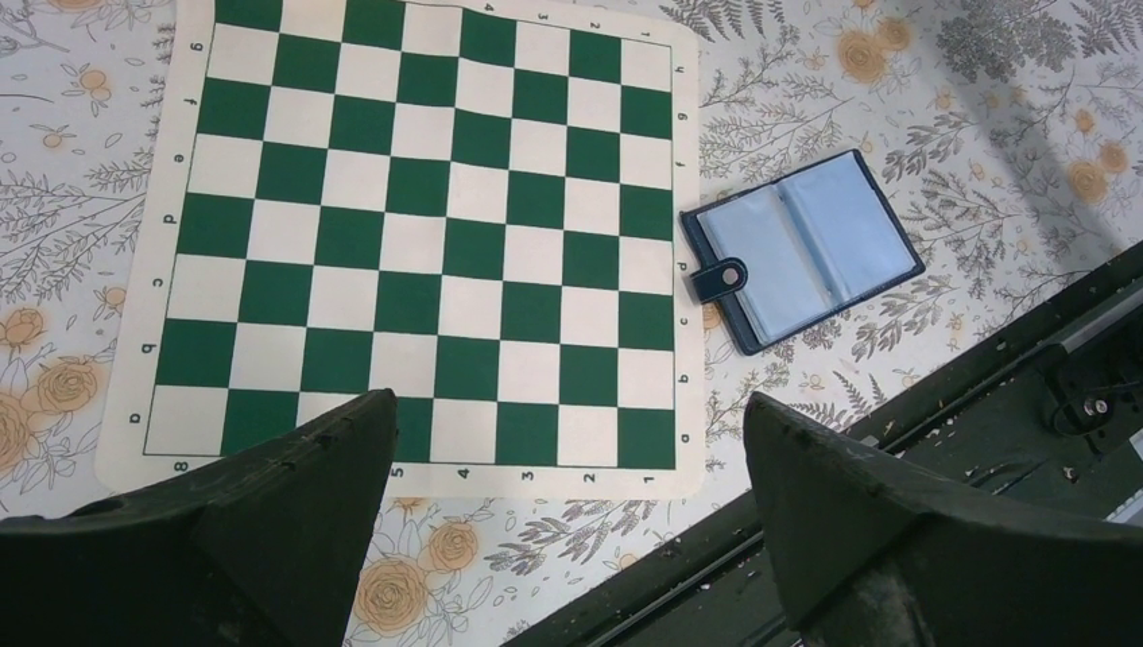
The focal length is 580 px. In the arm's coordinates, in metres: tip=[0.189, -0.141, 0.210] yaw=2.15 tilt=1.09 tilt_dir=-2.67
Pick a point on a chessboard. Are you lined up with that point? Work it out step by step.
Chessboard: pixel (418, 231)
Spot straight below the gripper: (500, 430)
Gap right in the image ≈ -0.054 m
Gap up in the image ≈ 0.119 m
Image right, in the arm's axes = (cos(yaw), sin(yaw)) = (cos(2.15), sin(2.15)) = (-0.547, 0.837)
Image up, in the arm's axes = (-sin(yaw), cos(yaw)) = (-0.837, -0.547)
Move = gap right * image right + gap up * image up = -0.054 * (-0.547, 0.837) + 0.119 * (-0.837, -0.547) = (-0.070, -0.110) m
New position = tip + move = (0.189, -0.141) + (-0.070, -0.110) = (0.119, -0.251) m
Distance to move = sqrt((-0.070)^2 + (-0.110)^2) = 0.130 m
Lined up (within 0.02 m)? 0.130 >= 0.02, so no
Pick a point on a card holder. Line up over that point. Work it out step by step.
Card holder: pixel (801, 250)
Spot straight below the gripper: (500, 430)
Gap right in the image ≈ 0.199 m
Gap up in the image ≈ 0.122 m
Image right, in the arm's axes = (cos(yaw), sin(yaw)) = (cos(2.15), sin(2.15)) = (-0.547, 0.837)
Image up, in the arm's axes = (-sin(yaw), cos(yaw)) = (-0.837, -0.547)
Move = gap right * image right + gap up * image up = 0.199 * (-0.547, 0.837) + 0.122 * (-0.837, -0.547) = (-0.211, 0.100) m
New position = tip + move = (0.189, -0.141) + (-0.211, 0.100) = (-0.022, -0.041) m
Distance to move = sqrt((-0.211)^2 + 0.100^2) = 0.233 m
Lined up already (within 0.02 m)? 0.233 >= 0.02, so no
